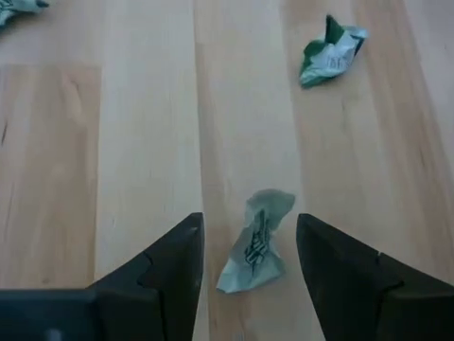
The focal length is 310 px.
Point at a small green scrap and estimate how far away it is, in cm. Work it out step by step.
Location: (329, 52)
Opposite edges: (309, 43), (348, 66)
Apparent size = √((348 − 309)² + (66 − 43)²) = 45 px
True size ≈ 2.3 cm
Distance from the camera = focal length × true size ÷ apparent size = 310 × 2.3 ÷ 45 = 15.8 cm
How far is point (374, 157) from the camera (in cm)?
14.8
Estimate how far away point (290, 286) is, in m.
0.127
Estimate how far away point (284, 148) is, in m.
0.142
